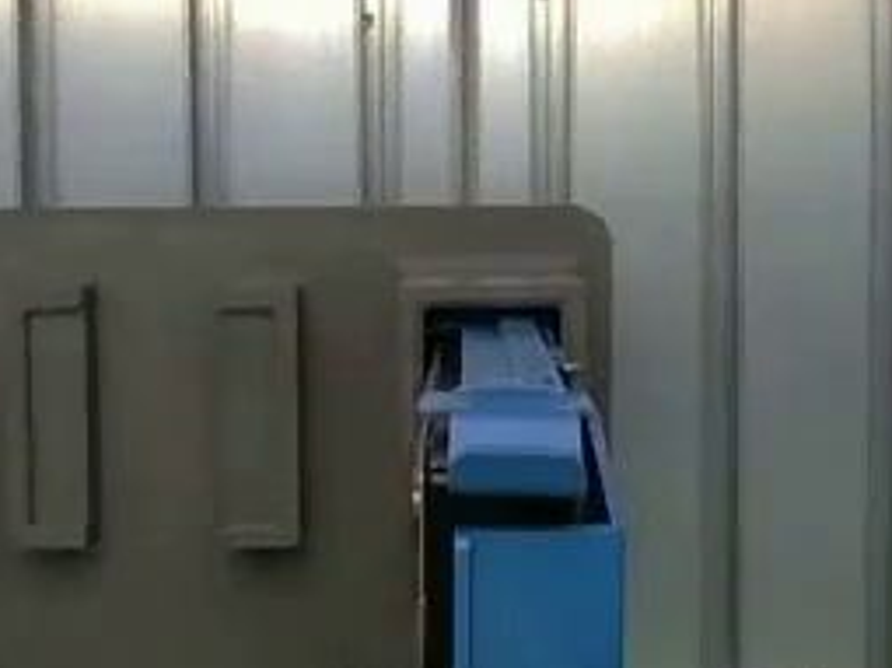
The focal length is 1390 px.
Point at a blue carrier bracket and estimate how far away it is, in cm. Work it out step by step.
Location: (529, 449)
Edge pixels: (451, 539), (622, 522)
Size in pixels = √((622 - 451)² + (539 - 522)²) = 172 px
Physical size ≈ 2.1 cm
Distance from the camera = focal length · physical size / size in pixels = 1390 · 2.1 / 172 = 17.0 cm
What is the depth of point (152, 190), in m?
0.325
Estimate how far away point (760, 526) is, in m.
0.331
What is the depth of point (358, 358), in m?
0.318
